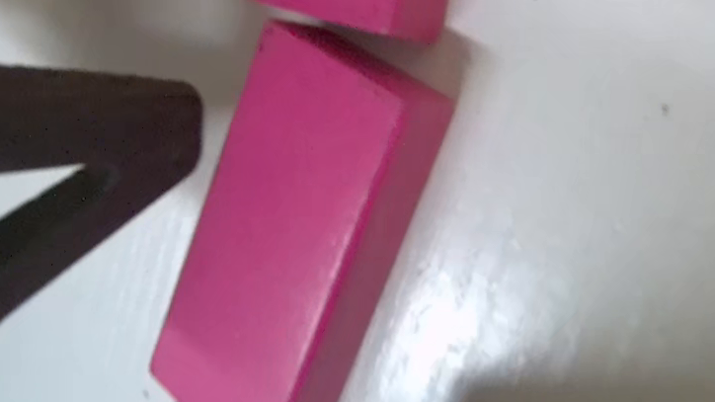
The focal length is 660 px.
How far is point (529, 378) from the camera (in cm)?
9.8
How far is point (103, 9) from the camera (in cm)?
13.8
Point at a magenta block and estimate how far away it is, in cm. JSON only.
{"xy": [338, 128], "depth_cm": 9.3}
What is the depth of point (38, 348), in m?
0.15
